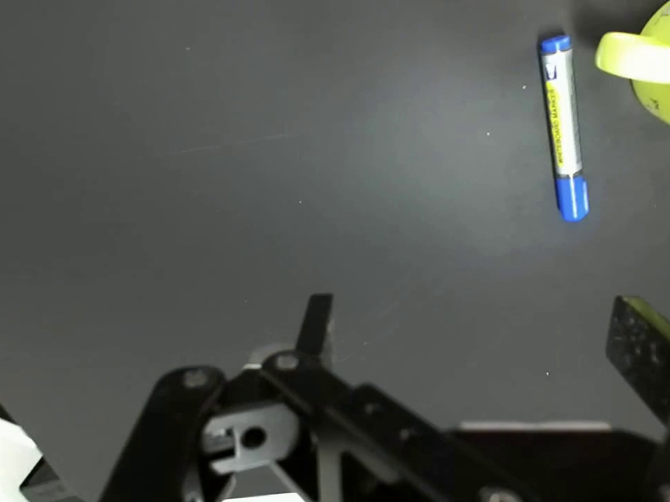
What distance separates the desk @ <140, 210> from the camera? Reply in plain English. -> The desk @ <140, 210> sits about 0.426 m away.
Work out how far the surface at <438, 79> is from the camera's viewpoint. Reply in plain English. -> Roughly 0.343 m from the viewpoint.
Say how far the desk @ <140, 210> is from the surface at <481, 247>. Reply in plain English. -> That's roughly 0.275 m.
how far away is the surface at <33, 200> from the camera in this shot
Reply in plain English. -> It's 0.435 m away.
